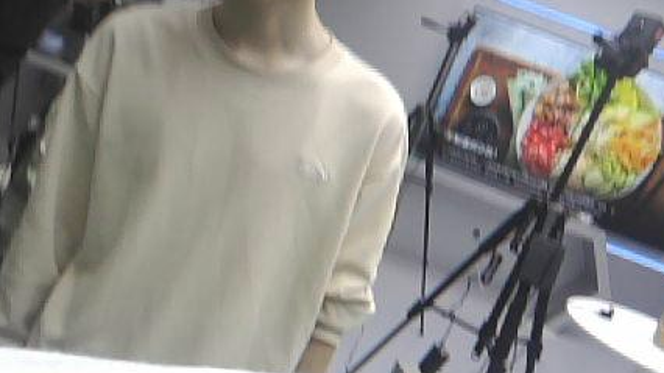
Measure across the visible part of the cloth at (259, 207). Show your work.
Actual size: about 41.8 cm
Endpoints: (44, 159), (385, 235)
Size in the image = sqrt((385 - 44)^2 + (235 - 159)^2) = 349 px
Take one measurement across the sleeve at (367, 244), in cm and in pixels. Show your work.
Actual size: about 30.6 cm
Endpoints: (336, 345), (406, 121)
Size in the image = sqrt((406 - 336)^2 + (345 - 121)^2) = 235 px
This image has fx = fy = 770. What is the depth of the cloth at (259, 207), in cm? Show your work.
Depth = focal length * actual size / size in the image = 770 * 41.8 / 349 = 92.2 cm
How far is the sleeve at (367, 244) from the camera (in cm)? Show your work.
Depth = focal length * actual size / size in the image = 770 * 30.6 / 235 = 100.3 cm
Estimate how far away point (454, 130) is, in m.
4.508
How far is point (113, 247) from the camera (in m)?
0.901
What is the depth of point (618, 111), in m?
4.675
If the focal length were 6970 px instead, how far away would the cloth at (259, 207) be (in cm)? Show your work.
Depth = focal length * actual size / size in the image = 6970 * 41.8 / 349 = 834.8 cm
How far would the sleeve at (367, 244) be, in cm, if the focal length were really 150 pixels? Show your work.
Depth = focal length * actual size / size in the image = 150 * 30.6 / 235 = 19.5 cm
